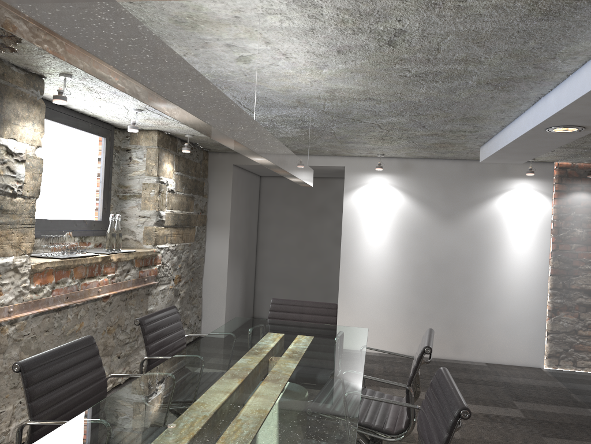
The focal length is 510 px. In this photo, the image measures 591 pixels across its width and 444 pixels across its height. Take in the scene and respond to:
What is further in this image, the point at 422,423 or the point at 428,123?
the point at 428,123

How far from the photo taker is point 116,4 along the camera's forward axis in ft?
2.86

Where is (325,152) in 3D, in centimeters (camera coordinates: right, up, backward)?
(32, 75, -554)

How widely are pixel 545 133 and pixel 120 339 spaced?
341cm

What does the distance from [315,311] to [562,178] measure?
3.13 m

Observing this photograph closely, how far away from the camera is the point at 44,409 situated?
1846mm

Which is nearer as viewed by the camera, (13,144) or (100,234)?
(13,144)

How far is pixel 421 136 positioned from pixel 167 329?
8.51ft

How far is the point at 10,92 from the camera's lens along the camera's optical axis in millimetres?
2742

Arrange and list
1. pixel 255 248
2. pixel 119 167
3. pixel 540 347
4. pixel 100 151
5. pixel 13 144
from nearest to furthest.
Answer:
pixel 13 144 < pixel 100 151 < pixel 119 167 < pixel 540 347 < pixel 255 248

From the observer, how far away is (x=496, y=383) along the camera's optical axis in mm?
4708

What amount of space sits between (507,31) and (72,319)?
3035 millimetres

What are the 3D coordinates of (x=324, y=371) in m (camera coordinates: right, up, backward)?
(0.13, -0.68, -2.34)

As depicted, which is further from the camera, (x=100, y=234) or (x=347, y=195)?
(x=347, y=195)

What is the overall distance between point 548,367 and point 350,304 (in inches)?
82.7

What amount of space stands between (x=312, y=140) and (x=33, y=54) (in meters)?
2.63

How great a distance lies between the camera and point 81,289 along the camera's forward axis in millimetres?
3478

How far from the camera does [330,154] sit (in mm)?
5649

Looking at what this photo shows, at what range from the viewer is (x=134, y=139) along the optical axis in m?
4.65

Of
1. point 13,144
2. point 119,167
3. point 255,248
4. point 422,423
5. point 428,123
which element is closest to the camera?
point 422,423

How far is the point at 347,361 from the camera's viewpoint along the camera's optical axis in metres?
2.53

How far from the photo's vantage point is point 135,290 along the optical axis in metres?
4.27

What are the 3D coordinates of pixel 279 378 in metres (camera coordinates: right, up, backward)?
(-0.07, -0.67, -2.19)
